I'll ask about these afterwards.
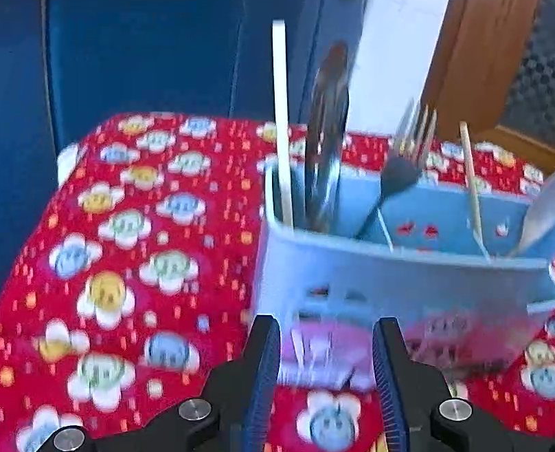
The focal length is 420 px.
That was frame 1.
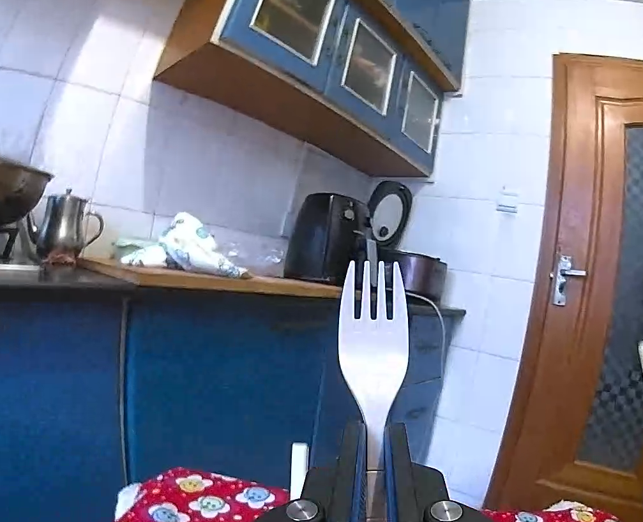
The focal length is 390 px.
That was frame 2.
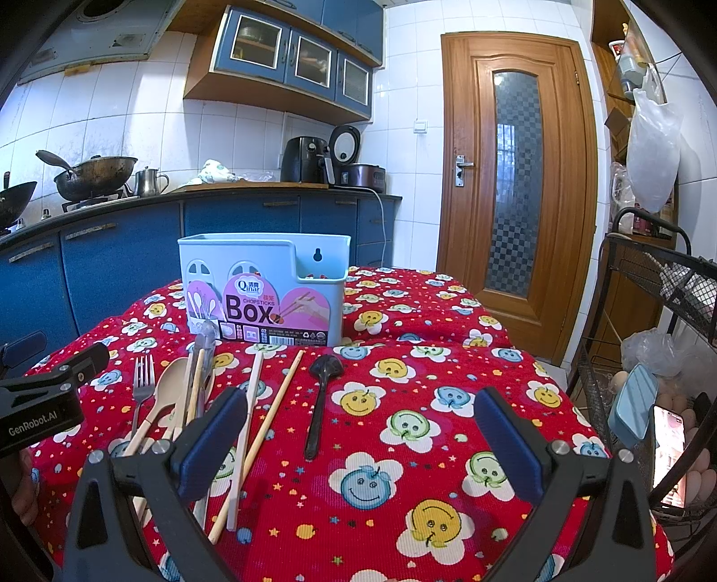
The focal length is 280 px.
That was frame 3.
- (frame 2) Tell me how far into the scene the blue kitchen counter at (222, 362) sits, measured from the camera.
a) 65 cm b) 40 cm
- a
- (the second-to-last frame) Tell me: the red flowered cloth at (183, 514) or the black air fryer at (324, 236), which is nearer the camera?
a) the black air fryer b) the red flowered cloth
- b
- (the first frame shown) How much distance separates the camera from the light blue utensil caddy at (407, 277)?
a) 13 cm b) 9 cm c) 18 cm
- c
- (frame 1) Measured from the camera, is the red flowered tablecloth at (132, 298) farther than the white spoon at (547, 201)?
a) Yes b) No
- a
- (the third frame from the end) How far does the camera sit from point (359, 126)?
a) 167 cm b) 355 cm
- a
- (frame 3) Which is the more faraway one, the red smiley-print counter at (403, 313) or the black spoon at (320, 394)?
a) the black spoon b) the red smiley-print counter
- b
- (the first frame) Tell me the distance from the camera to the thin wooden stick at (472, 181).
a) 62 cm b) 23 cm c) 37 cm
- b
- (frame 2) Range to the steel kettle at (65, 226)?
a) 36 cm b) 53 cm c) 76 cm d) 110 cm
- c
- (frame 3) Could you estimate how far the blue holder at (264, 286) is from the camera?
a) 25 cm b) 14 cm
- a
